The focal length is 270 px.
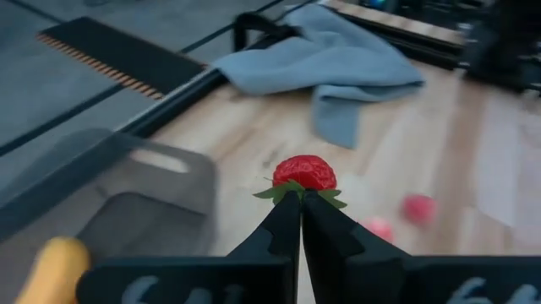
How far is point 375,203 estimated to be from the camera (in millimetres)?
294

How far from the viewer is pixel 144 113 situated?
358mm

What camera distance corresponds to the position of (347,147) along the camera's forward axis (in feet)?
1.141

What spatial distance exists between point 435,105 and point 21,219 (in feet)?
1.732

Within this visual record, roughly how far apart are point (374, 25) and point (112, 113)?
1638 millimetres

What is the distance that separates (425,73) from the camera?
1.566 feet

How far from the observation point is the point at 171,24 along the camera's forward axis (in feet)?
8.337

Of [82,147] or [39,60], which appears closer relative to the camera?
[82,147]

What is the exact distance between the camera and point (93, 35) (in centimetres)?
233.9

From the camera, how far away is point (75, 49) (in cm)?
217.8

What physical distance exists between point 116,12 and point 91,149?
3153 millimetres

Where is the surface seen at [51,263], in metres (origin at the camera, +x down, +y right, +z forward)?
(0.083, -0.169, 0.207)

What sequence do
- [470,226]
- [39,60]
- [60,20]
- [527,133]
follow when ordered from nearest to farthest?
[470,226]
[527,133]
[39,60]
[60,20]

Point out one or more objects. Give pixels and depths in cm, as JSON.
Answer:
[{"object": "red strawberry", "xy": [303, 172], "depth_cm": 13.5}]

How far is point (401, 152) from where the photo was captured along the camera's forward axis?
0.347 meters

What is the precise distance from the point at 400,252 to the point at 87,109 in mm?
2049

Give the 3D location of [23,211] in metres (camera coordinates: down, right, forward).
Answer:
(0.053, -0.231, 0.251)
